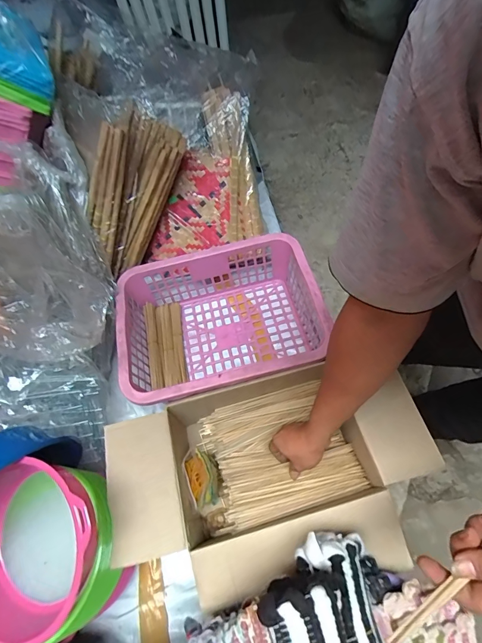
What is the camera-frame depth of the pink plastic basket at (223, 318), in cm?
72.1
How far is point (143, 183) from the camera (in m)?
0.657
